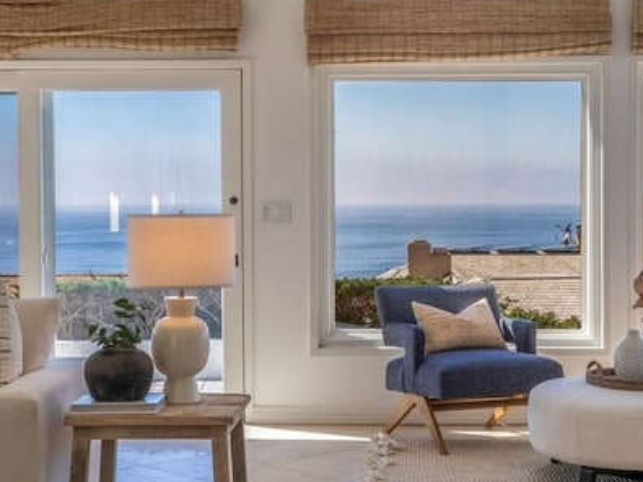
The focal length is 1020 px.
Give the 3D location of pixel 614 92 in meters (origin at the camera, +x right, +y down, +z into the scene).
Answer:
(1.67, -0.85, 5.70)

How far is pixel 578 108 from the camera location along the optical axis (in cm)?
586

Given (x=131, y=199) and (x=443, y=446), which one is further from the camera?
(x=131, y=199)

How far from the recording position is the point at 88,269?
19.9ft

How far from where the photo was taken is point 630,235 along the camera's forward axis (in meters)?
5.71

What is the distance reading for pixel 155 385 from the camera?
6017mm

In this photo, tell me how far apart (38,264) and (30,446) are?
2788 millimetres

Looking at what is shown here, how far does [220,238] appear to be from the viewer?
3614mm

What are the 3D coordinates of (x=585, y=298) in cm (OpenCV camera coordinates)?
(155, 34, 592)

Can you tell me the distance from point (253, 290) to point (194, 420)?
2.47 metres

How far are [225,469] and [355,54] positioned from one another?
2982mm

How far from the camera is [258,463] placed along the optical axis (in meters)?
4.98

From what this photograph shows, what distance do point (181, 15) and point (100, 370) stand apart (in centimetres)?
278

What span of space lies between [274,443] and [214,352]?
0.83 m

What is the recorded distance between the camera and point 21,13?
19.0 ft

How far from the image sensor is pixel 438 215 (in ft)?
19.8

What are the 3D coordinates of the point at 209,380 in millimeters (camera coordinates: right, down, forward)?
(-660, 820, 6066)

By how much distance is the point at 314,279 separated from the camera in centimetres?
591

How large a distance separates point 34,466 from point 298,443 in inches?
87.1
